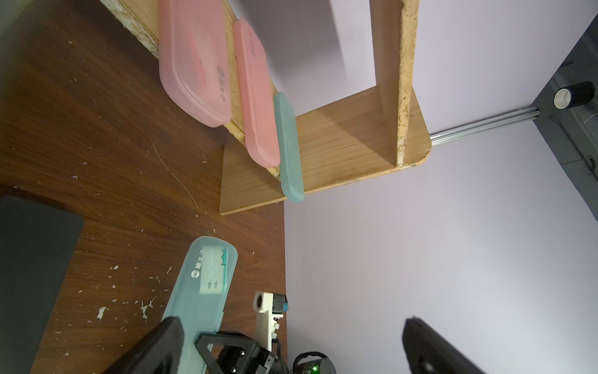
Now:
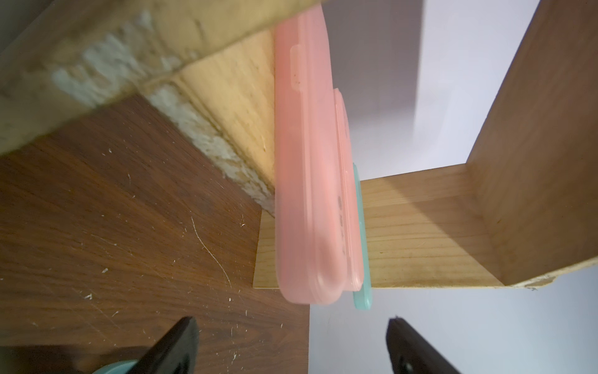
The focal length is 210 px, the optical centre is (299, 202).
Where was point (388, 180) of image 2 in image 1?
[320, 110]
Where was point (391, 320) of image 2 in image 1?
on the gripper
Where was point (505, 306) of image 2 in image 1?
[442, 221]
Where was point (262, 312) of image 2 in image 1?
[231, 235]
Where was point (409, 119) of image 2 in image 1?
[338, 60]
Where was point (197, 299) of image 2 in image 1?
[166, 206]
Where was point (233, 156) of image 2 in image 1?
[123, 9]
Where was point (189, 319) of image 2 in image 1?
on the gripper
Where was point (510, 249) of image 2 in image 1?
[391, 134]
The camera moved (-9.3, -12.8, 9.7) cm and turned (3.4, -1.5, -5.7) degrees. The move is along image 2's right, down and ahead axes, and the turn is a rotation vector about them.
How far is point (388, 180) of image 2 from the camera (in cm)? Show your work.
Match in image 1: (320, 110)
Lens distortion: small
Corrected for the turn = (320, 110) rotated by (-3.4, 1.5, 5.7) degrees = (333, 127)
Parallax in x = 333 - 388 = -55 px
Pixels from centre = 333 - 299 = 34 px
Depth = (focal length * move right - pixels from centre * move ahead) / parallax = (210 * (-9.3) - 34 * 9.7) / (-55) = (-1953 - 329.8) / (-55) = -2282.8 / (-55) = 41.5 cm
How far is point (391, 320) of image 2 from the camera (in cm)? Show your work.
Match in image 1: it moves with the camera, so can't triangulate
Depth ≈ 8.9 cm
